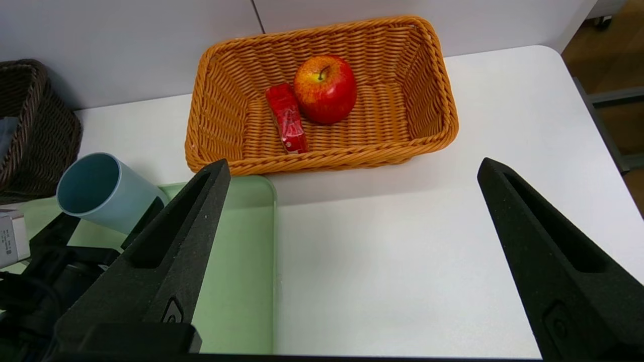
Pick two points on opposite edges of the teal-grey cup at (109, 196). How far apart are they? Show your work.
Actual span: about 6.4 cm
Edges: (92, 221), (129, 168)
Span in the image = sqrt((129 - 92)^2 + (221 - 168)^2) = 65 px
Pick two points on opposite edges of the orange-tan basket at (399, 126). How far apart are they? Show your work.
Actual span: about 29.5 cm
Edges: (189, 119), (449, 82)
Span in the image = sqrt((449 - 189)^2 + (119 - 82)^2) = 263 px
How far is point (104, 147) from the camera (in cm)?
49.6
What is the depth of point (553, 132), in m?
0.426
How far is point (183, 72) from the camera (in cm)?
47.8
